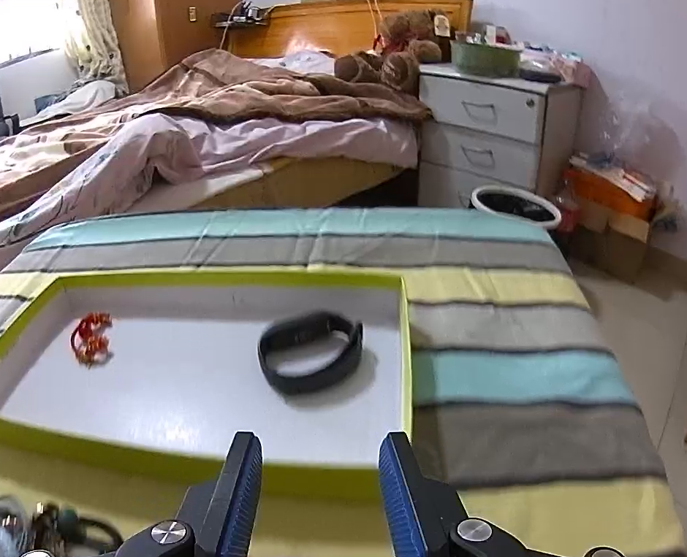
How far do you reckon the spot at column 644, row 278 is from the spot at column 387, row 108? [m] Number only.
1.03
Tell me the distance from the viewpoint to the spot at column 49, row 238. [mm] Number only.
464
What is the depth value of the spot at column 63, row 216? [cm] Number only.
67
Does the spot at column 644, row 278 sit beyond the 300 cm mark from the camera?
No
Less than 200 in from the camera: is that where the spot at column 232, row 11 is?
Yes
